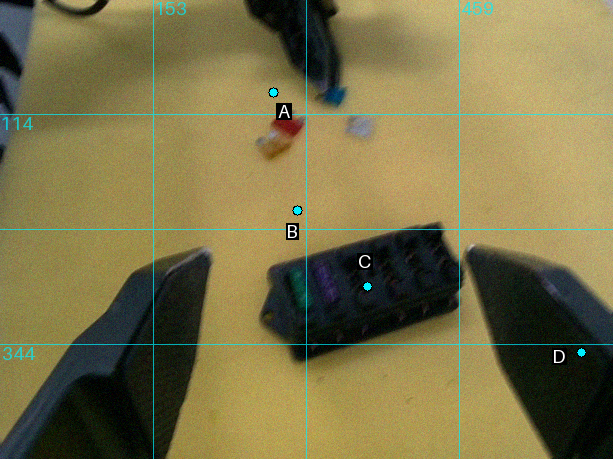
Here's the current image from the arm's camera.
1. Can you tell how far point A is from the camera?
10.5 inches
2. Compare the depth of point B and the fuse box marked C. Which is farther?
point B
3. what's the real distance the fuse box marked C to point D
4.6 inches
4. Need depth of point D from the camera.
2.4 inches
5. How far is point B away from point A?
3.8 inches
